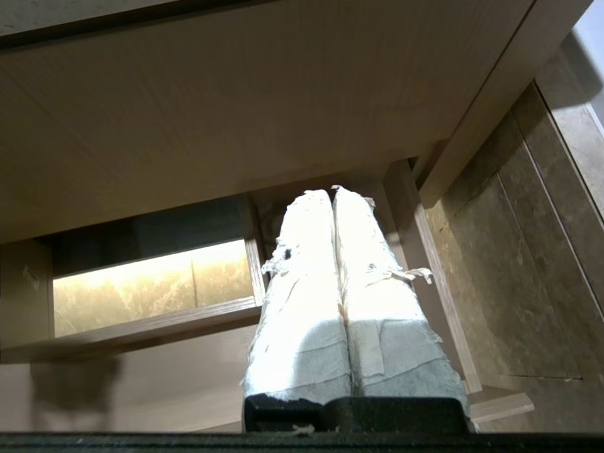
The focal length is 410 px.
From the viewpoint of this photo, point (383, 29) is 32.2cm away.
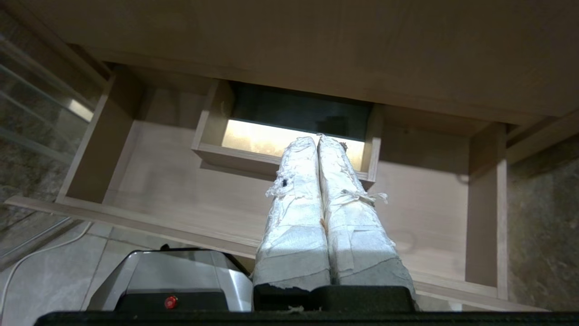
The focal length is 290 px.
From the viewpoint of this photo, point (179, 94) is 83.6cm away.
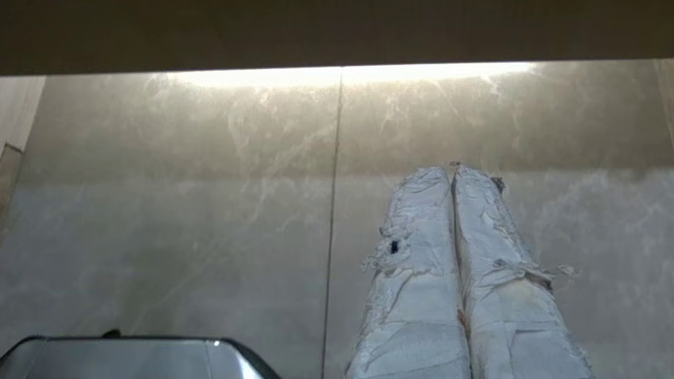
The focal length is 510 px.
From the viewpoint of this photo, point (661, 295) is 69.7cm away.
